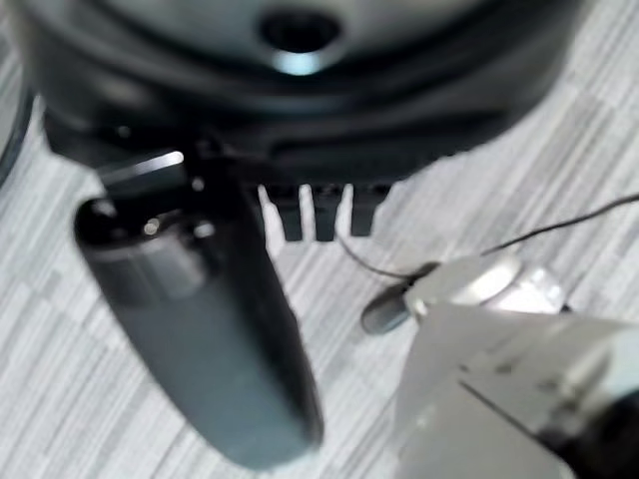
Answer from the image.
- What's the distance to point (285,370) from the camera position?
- 3.6 inches
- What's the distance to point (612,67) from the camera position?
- 22.2 inches
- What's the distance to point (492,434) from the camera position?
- 5.9 inches
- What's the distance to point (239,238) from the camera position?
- 2.9 inches
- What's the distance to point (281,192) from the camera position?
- 4.4 inches
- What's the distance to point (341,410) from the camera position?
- 24.0 inches
